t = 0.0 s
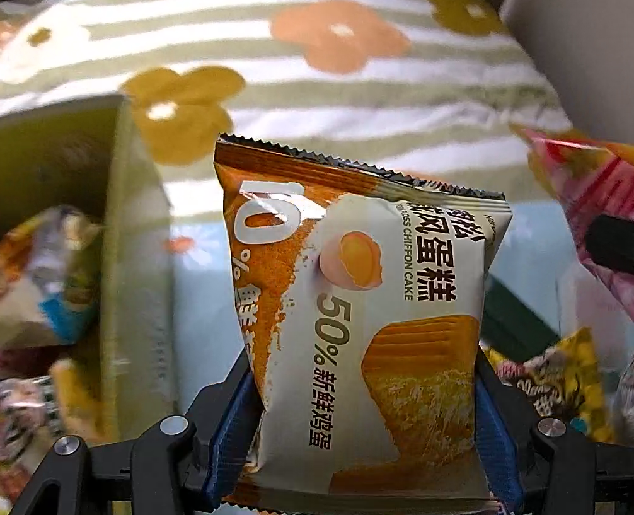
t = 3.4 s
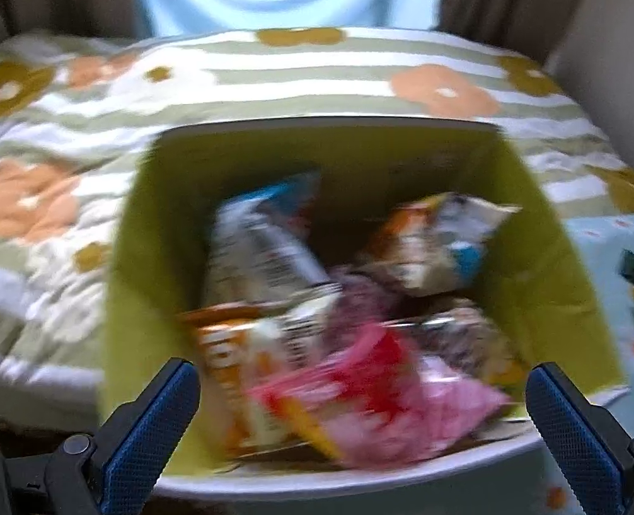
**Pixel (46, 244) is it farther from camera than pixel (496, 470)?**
Yes

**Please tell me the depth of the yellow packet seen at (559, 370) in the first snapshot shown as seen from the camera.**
22 cm

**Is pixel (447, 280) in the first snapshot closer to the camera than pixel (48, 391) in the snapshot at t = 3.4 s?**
Yes

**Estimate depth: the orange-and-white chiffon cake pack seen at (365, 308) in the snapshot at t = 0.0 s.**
9 cm

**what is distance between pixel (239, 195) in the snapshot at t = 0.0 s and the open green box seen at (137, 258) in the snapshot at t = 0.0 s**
11 cm

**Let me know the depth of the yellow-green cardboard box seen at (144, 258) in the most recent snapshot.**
26 cm

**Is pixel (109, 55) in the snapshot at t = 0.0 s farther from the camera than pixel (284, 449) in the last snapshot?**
Yes

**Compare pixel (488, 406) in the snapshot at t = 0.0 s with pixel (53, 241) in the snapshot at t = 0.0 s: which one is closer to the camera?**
Pixel (488, 406) in the snapshot at t = 0.0 s

